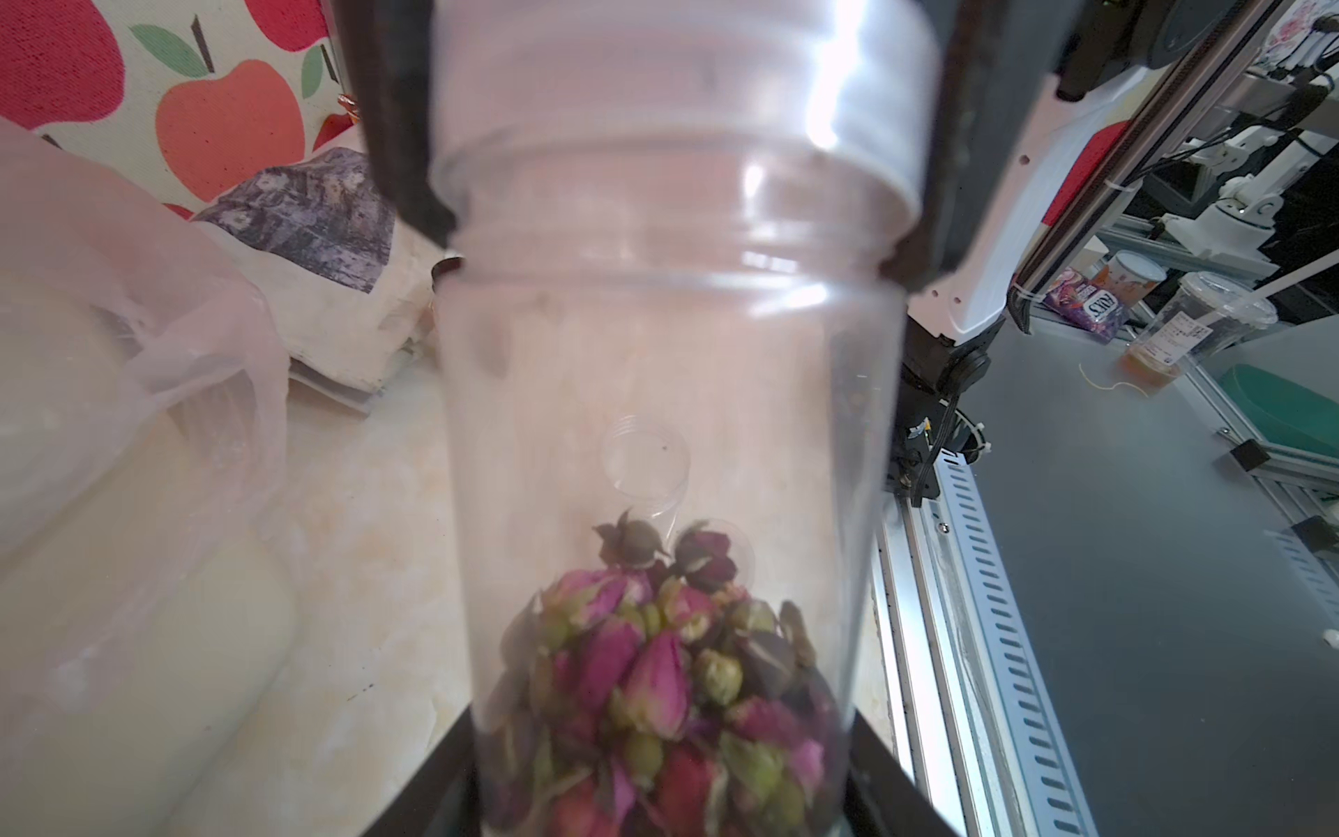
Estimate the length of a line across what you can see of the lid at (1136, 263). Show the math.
True span ≈ 8.4 cm
Edges: (1115, 252), (1165, 278)
Apparent span = √((1165 − 1115)² + (278 − 252)²) = 56 px
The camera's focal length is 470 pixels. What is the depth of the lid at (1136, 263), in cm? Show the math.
Distance from the camera = focal length × true span / apparent span = 470 × 8.4 / 56 = 70.5 cm
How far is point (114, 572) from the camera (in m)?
0.141
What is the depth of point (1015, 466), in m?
0.509
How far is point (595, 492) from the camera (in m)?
0.064
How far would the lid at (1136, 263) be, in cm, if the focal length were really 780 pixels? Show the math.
Distance from the camera = focal length × true span / apparent span = 780 × 8.4 / 56 = 117.0 cm
